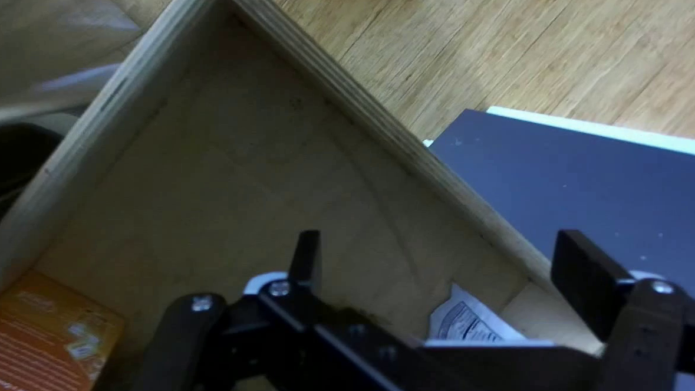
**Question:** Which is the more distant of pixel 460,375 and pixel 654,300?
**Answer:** pixel 654,300

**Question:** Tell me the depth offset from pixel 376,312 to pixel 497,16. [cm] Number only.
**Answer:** 49.8

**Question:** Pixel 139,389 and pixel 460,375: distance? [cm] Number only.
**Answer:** 6.1

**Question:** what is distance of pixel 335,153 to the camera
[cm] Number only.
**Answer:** 29.1

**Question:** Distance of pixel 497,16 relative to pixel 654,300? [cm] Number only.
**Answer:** 85.2

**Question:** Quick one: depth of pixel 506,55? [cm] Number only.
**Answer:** 86.7

